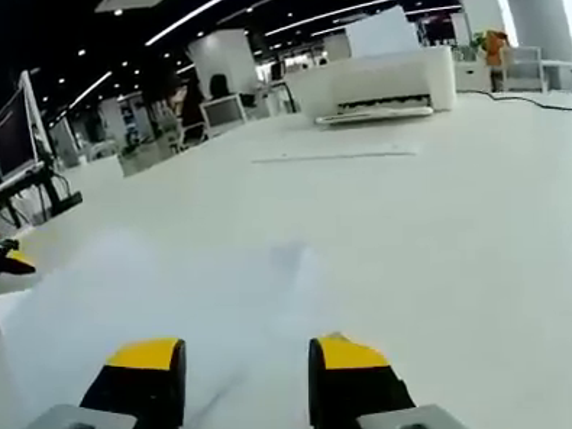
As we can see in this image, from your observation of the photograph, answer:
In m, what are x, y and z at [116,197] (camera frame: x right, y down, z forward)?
(-0.369, -0.035, 0.593)

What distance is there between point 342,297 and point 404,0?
22.744 ft

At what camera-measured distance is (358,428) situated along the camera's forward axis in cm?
5.6

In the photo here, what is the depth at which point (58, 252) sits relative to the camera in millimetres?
366

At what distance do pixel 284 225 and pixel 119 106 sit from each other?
5761 mm

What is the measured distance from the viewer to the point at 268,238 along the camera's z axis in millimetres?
277

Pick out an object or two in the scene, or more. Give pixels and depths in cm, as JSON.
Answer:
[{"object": "white printer", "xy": [377, 84], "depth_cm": 66.4}]

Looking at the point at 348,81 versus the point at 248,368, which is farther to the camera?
the point at 348,81

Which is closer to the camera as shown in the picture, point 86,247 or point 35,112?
point 86,247

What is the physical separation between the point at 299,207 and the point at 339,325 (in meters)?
0.174

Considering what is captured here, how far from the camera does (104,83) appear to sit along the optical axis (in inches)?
178.82

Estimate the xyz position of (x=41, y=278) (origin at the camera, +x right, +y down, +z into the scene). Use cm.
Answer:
(-31.1, 8.9, 29.3)

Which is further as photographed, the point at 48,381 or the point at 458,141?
the point at 458,141

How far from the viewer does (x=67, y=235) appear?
1.425ft

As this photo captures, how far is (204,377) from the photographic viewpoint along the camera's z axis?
0.472 ft

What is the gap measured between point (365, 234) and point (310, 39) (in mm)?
6268

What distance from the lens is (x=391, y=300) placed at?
0.169 meters

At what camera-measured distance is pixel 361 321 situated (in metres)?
0.161
